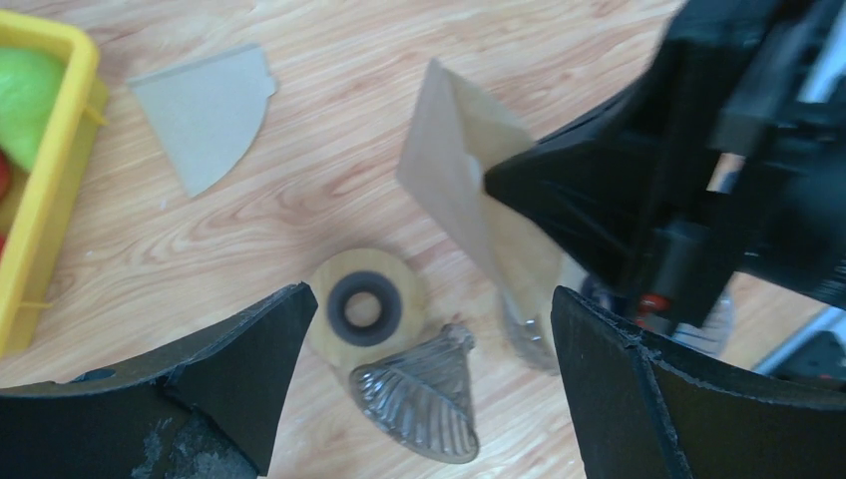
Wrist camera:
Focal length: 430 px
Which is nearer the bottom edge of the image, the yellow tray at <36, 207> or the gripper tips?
The gripper tips are nearer the bottom of the image than the yellow tray at <36, 207>.
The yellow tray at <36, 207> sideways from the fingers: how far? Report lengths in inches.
10.2 inches to the left to line up with the yellow tray at <36, 207>.
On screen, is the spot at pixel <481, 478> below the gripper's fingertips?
Yes.
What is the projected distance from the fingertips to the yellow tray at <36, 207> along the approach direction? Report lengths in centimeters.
Close to 11.3 centimeters.
